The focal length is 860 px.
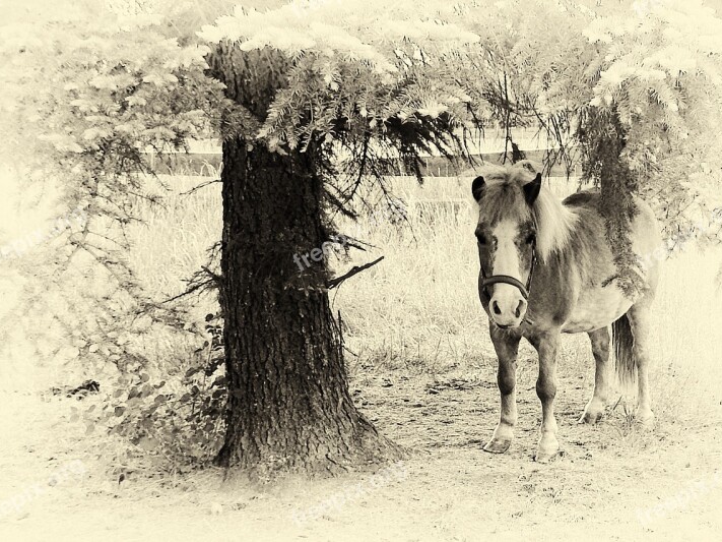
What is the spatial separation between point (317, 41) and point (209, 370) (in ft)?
8.20

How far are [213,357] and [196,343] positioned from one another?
8.40ft

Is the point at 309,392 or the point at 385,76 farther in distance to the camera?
the point at 309,392

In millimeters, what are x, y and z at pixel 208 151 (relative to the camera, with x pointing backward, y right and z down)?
(-11547, -2038, -1604)

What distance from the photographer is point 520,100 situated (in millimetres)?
4613

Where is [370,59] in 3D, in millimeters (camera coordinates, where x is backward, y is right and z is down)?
(-3844, 41, -944)

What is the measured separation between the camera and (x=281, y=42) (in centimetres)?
365

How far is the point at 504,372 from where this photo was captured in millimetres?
5347

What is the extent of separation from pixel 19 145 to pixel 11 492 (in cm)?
253

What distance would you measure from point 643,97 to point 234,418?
9.67ft

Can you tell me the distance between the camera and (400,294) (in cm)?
950

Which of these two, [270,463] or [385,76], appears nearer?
[385,76]

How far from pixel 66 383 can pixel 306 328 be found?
150 inches

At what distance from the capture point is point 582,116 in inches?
185

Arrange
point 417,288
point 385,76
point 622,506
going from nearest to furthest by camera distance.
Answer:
point 385,76
point 622,506
point 417,288

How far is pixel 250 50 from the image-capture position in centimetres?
399

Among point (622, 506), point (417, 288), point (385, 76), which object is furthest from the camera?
point (417, 288)

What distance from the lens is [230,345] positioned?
5114mm

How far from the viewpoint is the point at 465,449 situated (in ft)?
18.6

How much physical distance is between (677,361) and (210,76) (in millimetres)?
5581

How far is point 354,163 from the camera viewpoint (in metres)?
5.89

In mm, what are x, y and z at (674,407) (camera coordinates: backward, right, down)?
(-6742, 2472, 1072)
